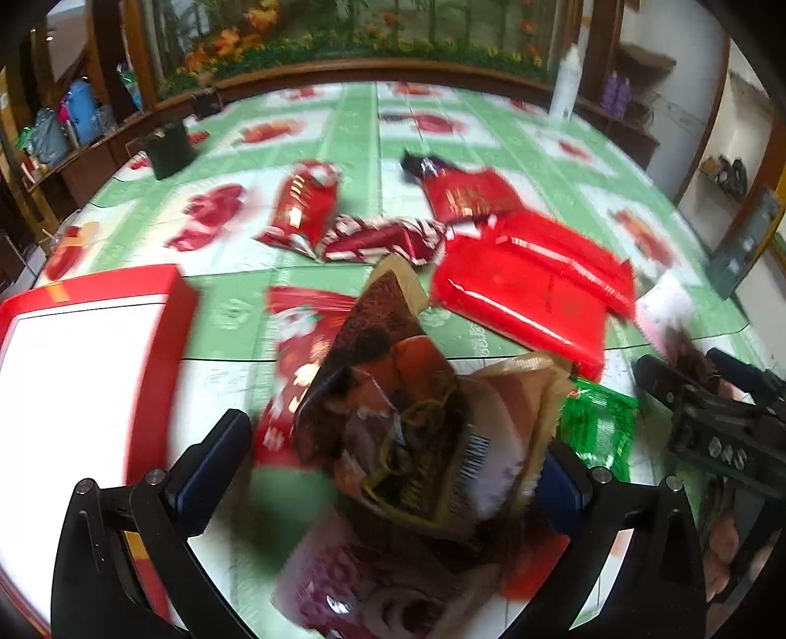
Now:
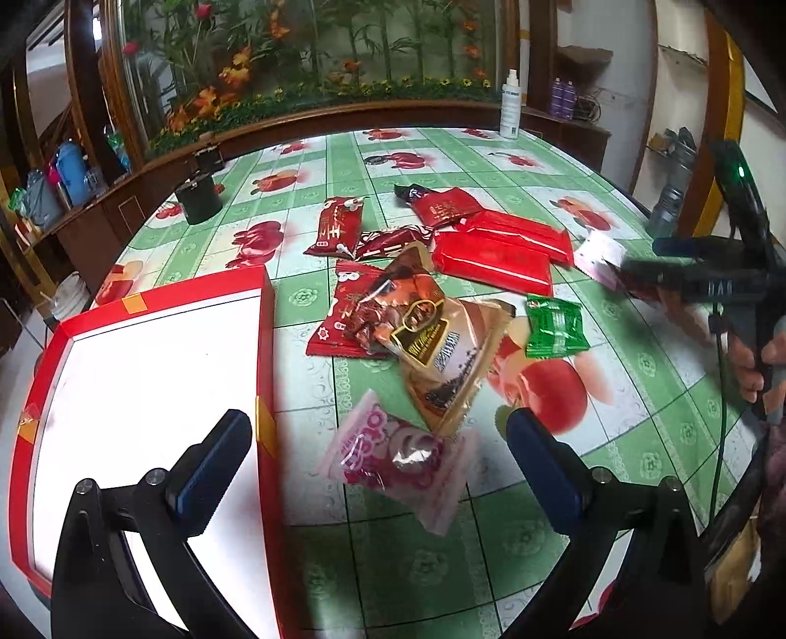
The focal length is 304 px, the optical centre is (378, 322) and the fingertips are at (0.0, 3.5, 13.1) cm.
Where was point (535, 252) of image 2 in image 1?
[589, 295]
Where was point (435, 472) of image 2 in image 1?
out of view
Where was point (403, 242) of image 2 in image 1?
[391, 245]
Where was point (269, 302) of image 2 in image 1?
[181, 317]
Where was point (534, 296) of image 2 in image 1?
[577, 380]
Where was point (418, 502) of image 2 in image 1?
out of view
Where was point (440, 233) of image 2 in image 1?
[455, 236]
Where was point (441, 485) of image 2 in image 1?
out of view
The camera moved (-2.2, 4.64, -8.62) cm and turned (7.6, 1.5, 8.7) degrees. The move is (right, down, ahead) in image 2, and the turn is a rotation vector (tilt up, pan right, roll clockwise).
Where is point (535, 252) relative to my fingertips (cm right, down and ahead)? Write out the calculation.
In image 1: (589, 295)
Lens distortion: noticeable, but triangulation still works here
Without the rotation = (589, 295) rotated by (-7.6, -1.5, -8.7) degrees = (572, 305)
Parallax in y = 305 − 252 = 53 px
Pixels from centre = 305 − 322 = -17 px
Depth = (focal length × move down − pixels from centre × move ahead) / parallax = (304 × 4.64 − (-17) × (-8.62)) / 53 = (1410.56 − 146.54) / 53 = 1264.02 / 53 = 23.8 cm
Right of the camera ≈ 13.9 cm
Down from the camera ≈ -6.2 cm
Offset = (right, down, depth) − fingertips = (13.9, -6.2, 23.8) − (0.0, 3.5, 13.1) = (13.9, -9.7, 10.7) cm
Would the fingertips close on that exact spot? no
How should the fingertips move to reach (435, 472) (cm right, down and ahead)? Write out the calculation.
In image 1: out of view, so can't triangulate
Depth ≈ 12.1 cm
Right of the camera ≈ 2.5 cm
Down from the camera ≈ 6.6 cm
Offset = (right, down, depth) − fingertips = (2.5, 6.6, 12.1) − (0.0, 3.5, 13.1) = (2.5, 3.1, -1.0) cm
Would the fingertips close on that exact spot? no
